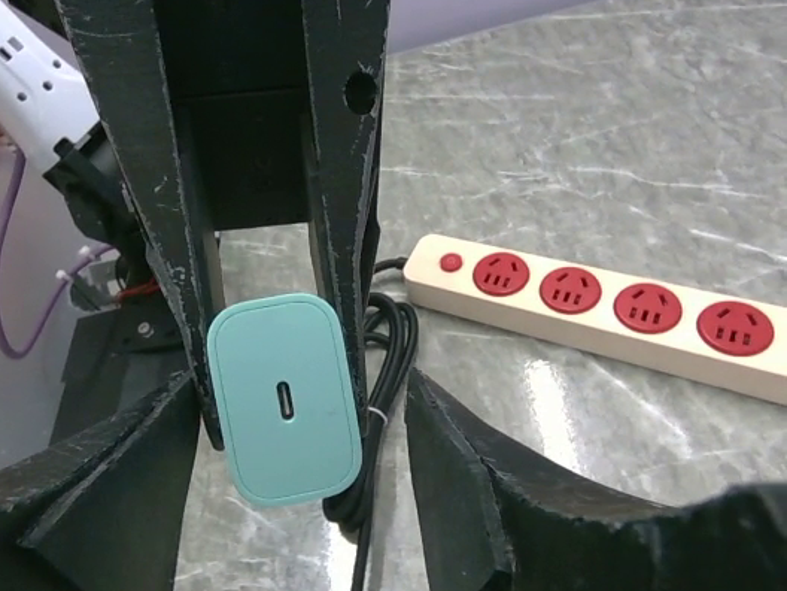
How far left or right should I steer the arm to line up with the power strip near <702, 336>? 21.9 centimeters right
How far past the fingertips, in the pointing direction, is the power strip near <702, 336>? 11.9 centimeters
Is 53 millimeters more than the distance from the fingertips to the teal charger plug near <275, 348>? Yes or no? yes
